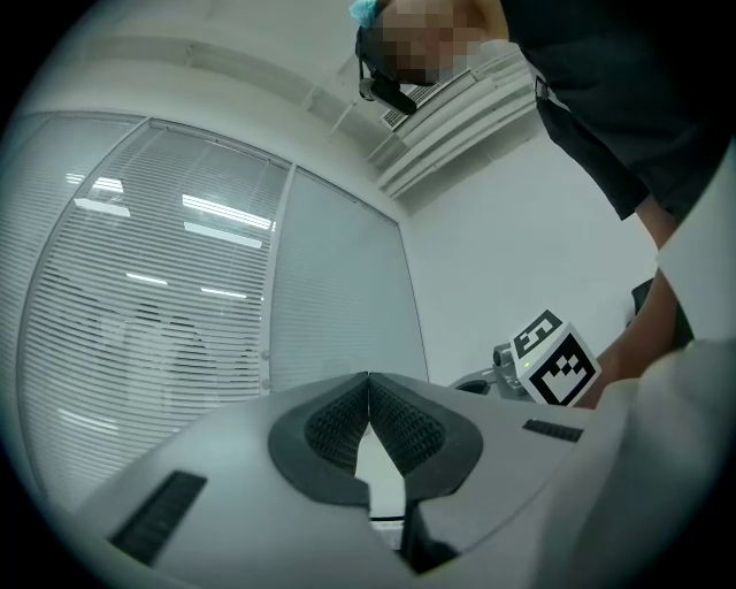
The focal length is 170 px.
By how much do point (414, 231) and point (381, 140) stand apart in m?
1.27

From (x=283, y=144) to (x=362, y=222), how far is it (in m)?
0.85

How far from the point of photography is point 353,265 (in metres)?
1.05

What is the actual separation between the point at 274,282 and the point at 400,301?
2.829 feet

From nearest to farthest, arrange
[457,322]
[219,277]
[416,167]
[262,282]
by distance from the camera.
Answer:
[219,277] < [262,282] < [457,322] < [416,167]

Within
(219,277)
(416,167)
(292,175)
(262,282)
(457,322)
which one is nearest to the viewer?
(219,277)

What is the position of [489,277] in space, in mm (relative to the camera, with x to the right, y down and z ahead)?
(867, -114, 1104)

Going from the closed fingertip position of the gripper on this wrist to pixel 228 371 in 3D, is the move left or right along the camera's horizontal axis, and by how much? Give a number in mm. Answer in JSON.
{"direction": "left", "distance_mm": 491}

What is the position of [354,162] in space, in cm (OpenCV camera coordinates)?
(-14.5, -133.0, 151.3)

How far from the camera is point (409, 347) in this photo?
3.820ft

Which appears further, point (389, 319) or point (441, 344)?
point (441, 344)

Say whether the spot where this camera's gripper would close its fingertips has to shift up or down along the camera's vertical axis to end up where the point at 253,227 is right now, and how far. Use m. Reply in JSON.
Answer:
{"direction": "up", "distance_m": 0.364}

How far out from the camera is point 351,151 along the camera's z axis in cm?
155.7

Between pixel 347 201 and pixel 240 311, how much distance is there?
1059mm

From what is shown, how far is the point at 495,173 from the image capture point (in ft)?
3.82

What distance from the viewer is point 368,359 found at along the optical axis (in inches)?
35.22

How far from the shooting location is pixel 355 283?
1.01 metres

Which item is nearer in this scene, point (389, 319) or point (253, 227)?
point (253, 227)

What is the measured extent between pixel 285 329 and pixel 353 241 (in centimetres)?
71.6

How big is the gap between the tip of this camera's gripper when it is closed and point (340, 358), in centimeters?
73.7

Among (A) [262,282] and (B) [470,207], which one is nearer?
(A) [262,282]

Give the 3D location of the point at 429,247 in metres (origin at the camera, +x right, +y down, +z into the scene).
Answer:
(0.551, -0.418, 1.508)

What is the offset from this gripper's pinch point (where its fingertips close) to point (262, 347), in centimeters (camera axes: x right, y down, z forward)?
(-40.5, 15.0, 46.4)

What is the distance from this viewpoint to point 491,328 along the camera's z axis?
3.373ft

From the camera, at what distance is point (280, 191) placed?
33.45 inches

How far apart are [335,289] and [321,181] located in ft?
2.72

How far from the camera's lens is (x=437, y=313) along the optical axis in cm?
132.2
